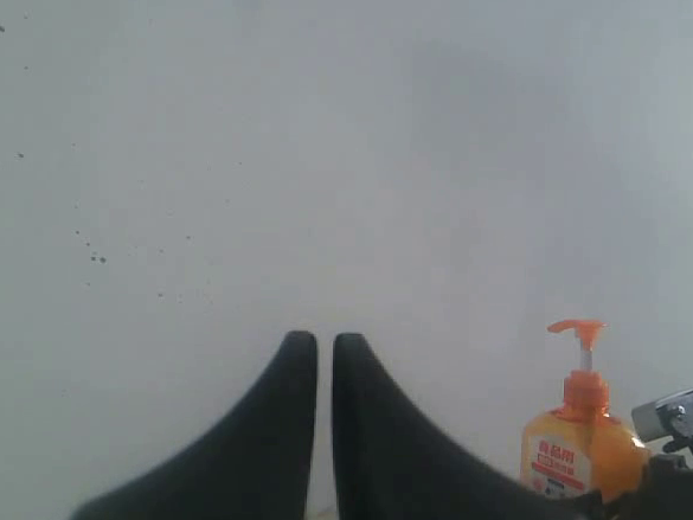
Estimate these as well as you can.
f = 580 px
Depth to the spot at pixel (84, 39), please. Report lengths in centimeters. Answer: 59.9 centimeters from the camera.
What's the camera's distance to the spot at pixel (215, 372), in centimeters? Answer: Somewhere near 68.8 centimeters.
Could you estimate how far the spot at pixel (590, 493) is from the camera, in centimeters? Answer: 41.6 centimeters or so.
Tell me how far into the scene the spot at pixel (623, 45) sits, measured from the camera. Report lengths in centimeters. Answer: Estimated at 81.8 centimeters.
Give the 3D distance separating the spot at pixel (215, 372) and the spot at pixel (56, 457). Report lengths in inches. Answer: roughly 7.2 inches
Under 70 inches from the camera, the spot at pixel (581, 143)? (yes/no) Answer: Yes.
